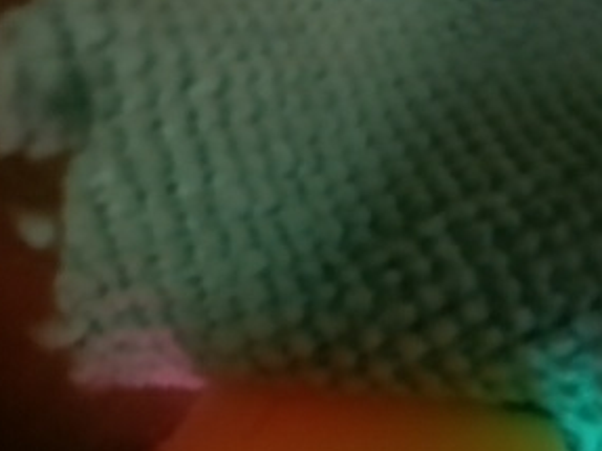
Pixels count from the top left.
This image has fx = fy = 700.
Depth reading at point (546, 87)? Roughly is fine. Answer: ~6 centimeters.
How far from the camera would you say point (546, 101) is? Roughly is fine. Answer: ~6 centimeters.
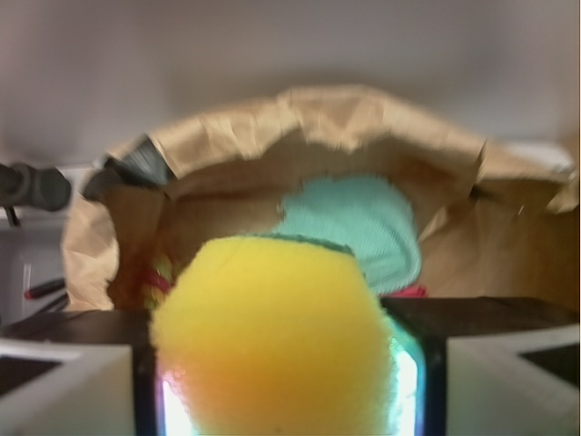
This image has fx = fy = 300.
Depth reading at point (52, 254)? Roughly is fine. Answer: ~28 centimeters.
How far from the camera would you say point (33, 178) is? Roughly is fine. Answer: ~28 centimeters.
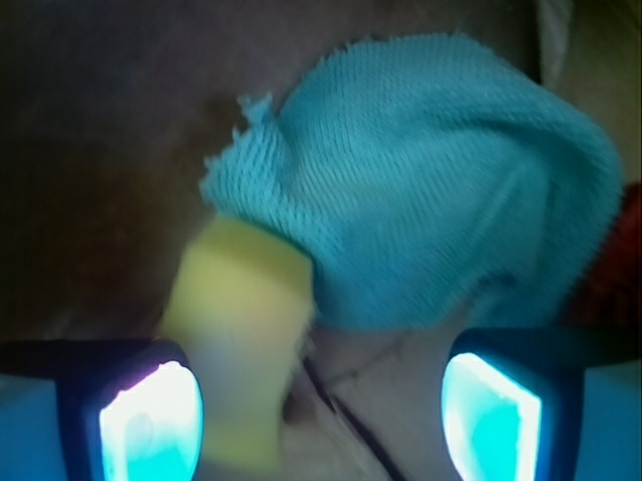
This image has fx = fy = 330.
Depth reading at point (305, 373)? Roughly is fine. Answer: ~10 centimeters.
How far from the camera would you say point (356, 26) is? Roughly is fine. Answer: ~9 centimeters.
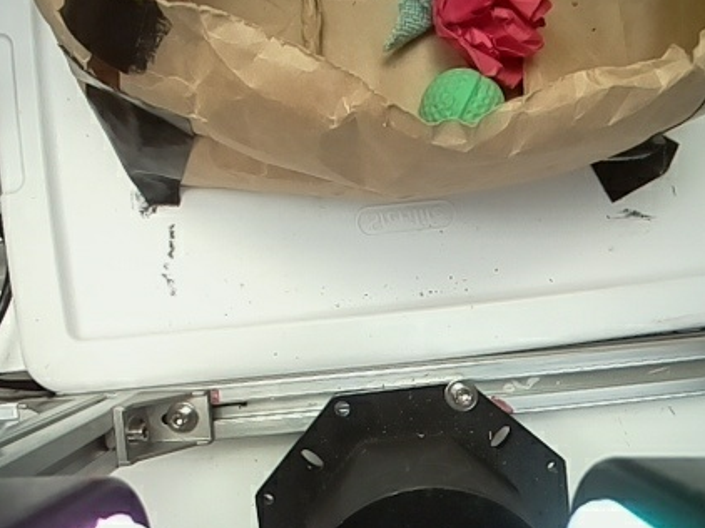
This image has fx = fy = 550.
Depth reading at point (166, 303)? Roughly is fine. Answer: ~29 centimeters.
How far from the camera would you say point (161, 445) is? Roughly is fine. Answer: ~27 centimeters.
